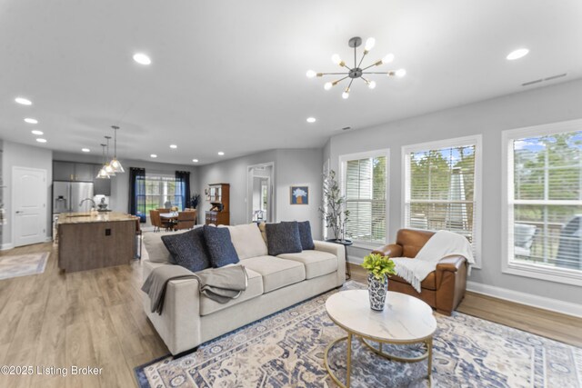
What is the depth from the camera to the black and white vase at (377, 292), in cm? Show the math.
Edge pixels: (374, 275), (374, 311)
Real size across the line of sight ≈ 28.5 cm
Apparent size = 311 - 275 = 36 px
Focal length ≈ 240 px
Depth = focal length × real size / apparent size = 240 × 28.5 / 36 = 190.0 cm
